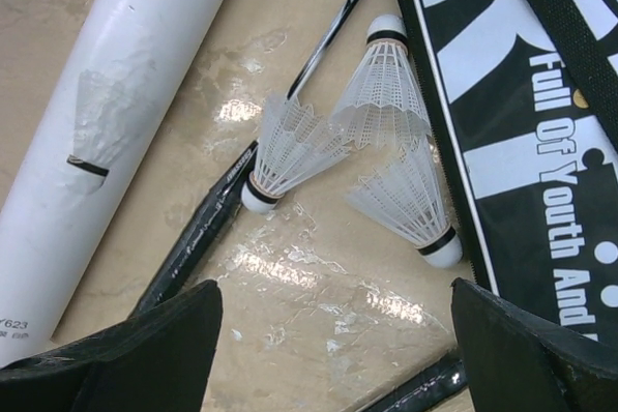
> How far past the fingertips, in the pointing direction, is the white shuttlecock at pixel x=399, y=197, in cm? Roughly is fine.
8 centimeters.
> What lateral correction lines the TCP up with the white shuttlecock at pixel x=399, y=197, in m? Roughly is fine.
0.03 meters right.
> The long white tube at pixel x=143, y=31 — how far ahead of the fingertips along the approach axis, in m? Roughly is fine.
0.19 meters.
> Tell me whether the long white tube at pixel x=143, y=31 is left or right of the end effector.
Left.
